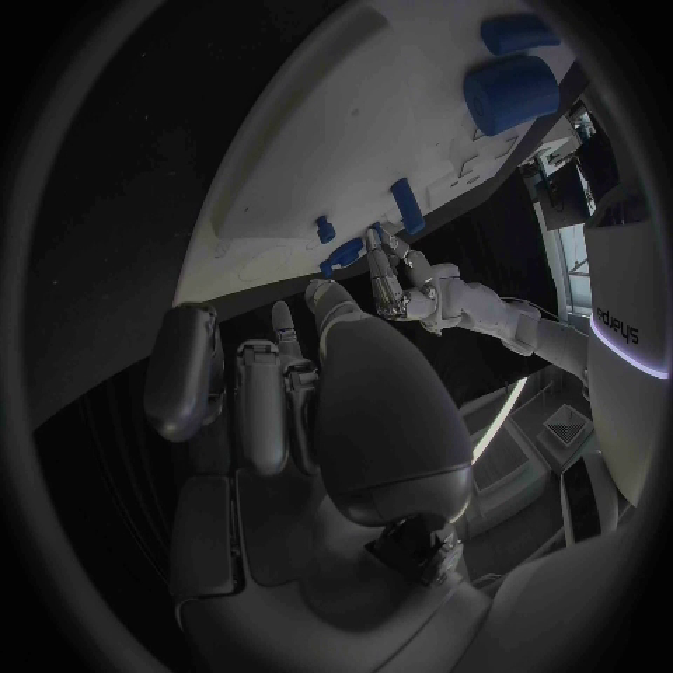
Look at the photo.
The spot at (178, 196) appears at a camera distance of 6.8 cm.
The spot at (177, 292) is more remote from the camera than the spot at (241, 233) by 3.6 cm.
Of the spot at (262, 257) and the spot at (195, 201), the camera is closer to the spot at (195, 201).
